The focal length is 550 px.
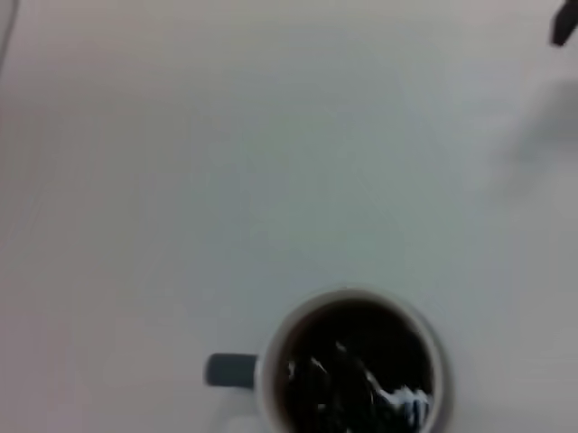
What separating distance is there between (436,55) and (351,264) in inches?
6.08

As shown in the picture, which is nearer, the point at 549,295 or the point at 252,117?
the point at 549,295

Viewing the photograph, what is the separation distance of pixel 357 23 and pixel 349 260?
0.18 m

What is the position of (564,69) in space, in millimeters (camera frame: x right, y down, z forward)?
(175, -94, 346)

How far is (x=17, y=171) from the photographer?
1.409ft

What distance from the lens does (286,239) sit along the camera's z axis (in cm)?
35.6

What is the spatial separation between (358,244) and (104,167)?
0.20 metres

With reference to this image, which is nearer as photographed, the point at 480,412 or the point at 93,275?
the point at 480,412

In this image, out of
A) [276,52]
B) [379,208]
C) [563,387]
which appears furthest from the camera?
[276,52]

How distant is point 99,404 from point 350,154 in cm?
22.7

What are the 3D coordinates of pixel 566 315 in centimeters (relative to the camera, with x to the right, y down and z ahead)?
(15.3, 5.2, 29.9)

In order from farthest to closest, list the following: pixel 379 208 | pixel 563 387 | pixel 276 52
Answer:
pixel 276 52 → pixel 379 208 → pixel 563 387

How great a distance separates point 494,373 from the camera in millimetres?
299

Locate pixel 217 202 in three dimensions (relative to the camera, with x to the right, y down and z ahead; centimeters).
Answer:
(-4.5, -1.1, 37.8)

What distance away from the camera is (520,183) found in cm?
32.8

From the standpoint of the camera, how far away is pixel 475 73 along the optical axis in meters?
0.36

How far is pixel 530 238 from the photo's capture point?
0.32 m

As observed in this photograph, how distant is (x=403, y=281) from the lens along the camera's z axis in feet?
1.07

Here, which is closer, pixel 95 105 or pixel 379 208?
pixel 379 208

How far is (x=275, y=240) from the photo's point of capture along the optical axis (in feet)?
1.17

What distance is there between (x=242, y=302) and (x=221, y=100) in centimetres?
15.2

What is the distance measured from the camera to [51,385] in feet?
1.19

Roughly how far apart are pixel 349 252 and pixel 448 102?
11.8 centimetres
